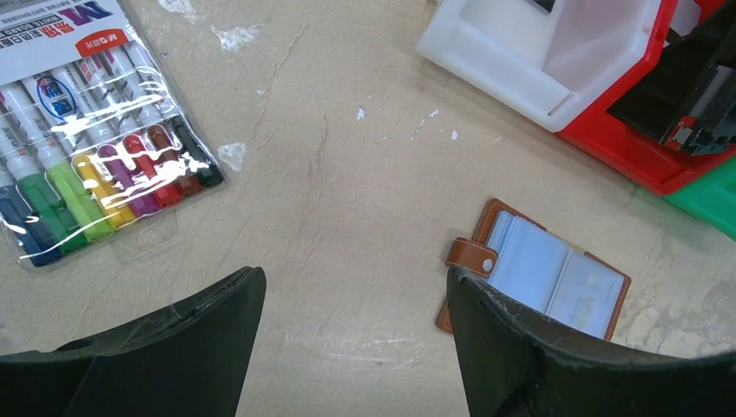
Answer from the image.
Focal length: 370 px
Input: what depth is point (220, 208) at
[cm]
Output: 21.9
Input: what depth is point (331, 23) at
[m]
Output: 0.238
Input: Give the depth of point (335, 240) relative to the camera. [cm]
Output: 24.2
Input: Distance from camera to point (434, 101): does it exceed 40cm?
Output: no
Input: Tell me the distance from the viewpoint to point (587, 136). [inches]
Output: 10.5
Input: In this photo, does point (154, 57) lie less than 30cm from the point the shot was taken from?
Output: yes
